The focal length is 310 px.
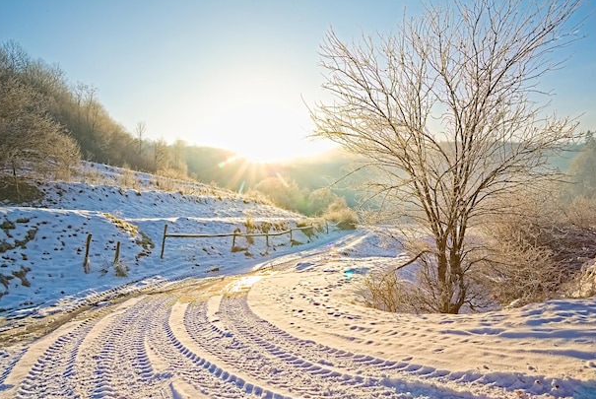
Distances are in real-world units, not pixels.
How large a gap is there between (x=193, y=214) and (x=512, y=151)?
19772 mm

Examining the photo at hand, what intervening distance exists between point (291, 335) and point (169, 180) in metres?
27.4

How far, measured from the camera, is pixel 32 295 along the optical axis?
8105 mm

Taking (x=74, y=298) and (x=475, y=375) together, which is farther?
(x=74, y=298)

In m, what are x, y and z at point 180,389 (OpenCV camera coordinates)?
(-1.18, 1.92, 3.15)

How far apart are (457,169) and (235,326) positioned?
200 inches

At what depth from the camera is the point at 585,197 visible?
17622 millimetres

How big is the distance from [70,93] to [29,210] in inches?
1832

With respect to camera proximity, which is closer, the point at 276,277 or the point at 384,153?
the point at 384,153

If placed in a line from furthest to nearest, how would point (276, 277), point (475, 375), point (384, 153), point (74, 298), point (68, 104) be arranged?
point (68, 104) > point (276, 277) > point (74, 298) > point (384, 153) > point (475, 375)

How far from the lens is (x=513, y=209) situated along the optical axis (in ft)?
21.1

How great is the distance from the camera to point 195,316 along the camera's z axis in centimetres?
596

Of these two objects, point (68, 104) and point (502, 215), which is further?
point (68, 104)

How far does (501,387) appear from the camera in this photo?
2.58m

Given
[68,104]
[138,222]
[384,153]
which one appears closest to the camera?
[384,153]

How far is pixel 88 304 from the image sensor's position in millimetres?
7554

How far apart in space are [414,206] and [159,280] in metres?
8.63

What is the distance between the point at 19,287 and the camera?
8325 millimetres

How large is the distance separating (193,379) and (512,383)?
9.94ft

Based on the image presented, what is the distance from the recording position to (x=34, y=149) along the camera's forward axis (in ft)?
54.7

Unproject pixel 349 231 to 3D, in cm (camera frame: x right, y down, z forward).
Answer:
(564, 347, 3407)

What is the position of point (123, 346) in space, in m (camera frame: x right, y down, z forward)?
(-2.54, 2.14, 4.56)

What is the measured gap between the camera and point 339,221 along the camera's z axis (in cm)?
3660
